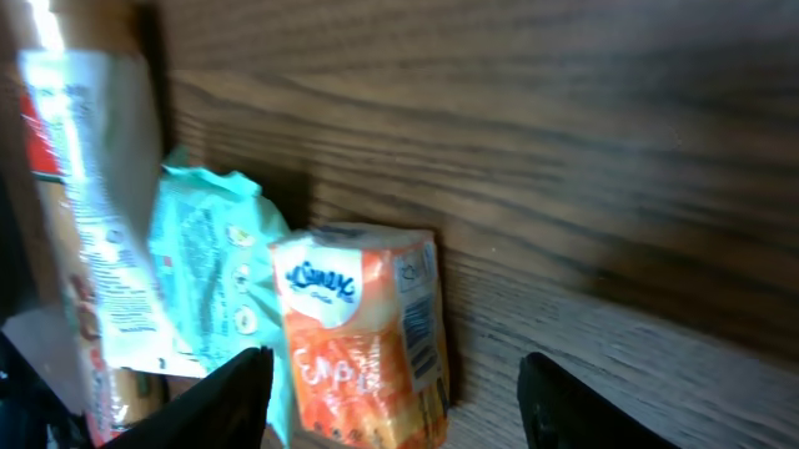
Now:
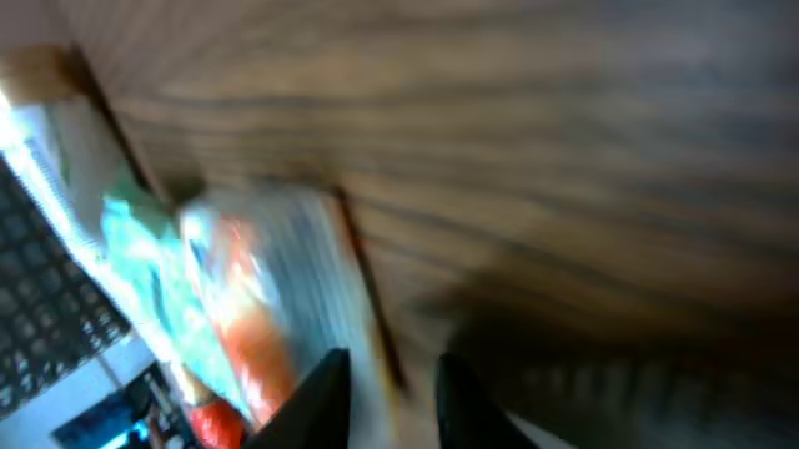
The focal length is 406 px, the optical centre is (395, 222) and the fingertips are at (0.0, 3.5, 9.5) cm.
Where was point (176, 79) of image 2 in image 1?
[331, 74]
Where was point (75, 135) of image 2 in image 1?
[129, 96]
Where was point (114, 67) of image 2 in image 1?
[221, 42]
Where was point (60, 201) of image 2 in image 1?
[89, 163]
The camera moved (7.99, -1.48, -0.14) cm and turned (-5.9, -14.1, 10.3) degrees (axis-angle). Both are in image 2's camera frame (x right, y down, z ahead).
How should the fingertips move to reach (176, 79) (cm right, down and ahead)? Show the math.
Same point in image 1: (331, 74)
Lens distortion: small
Corrected for the turn = (331, 74) rotated by (5.9, 14.1, -10.3) degrees = (401, 33)
Shift in x = 401 − 176 = 225 px
Pixels from centre = 401 − 395 = 6 px
Depth = (focal length × move right − pixels from centre × move ahead) / shift = (406 × 7.99 − 6 × (-0.14)) / 225 = (3243.94 − (-0.84)) / 225 = 3244.78 / 225 = 14.4 cm
Right of the camera = (x − centre x) × depth / focal length = (176 − 395) × 14.4 / 406 = -7.8 cm
Down from the camera = (y − centre y) × depth / focal length = (79 − 222) × 14.4 / 406 = -5.1 cm
Offset = (right, down, depth) − fingertips = (-7.8, -5.1, 14.4) − (0.0, 3.5, 9.5) = (-7.8, -8.6, 4.9) cm
Between the fingers? no
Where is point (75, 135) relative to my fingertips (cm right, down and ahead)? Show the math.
Same point in image 1: (129, 96)
Lens distortion: small
Corrected for the turn = (129, 96) rotated by (5.9, 14.1, -10.3) degrees = (229, 105)
Shift in x = 229 − 75 = 154 px
Pixels from centre = 229 − 395 = -166 px
Depth = (focal length × move right − pixels from centre × move ahead) / shift = (406 × 7.99 − (-166) × (-0.14)) / 154 = (3243.94 − 23.24) / 154 = 3220.7 / 154 = 20.9 cm
Right of the camera ≈ -16.7 cm
Down from the camera ≈ -4.6 cm
Offset = (right, down, depth) − fingertips = (-16.7, -4.6, 20.9) − (0.0, 3.5, 9.5) = (-16.7, -8.1, 11.4) cm
Between the fingers? no
